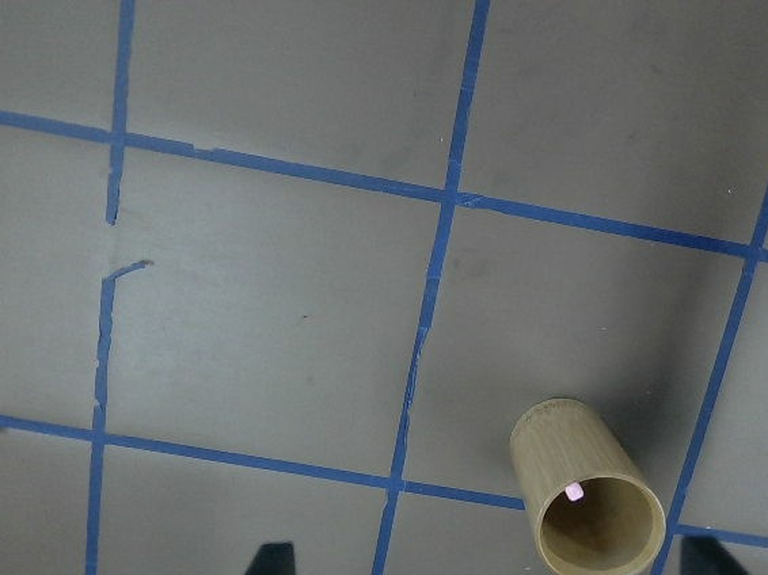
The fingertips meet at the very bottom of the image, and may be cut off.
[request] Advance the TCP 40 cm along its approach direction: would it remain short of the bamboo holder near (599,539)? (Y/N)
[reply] N
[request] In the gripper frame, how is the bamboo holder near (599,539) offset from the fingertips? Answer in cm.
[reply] Right: 10.1 cm, down: 12.3 cm, forward: 27.1 cm
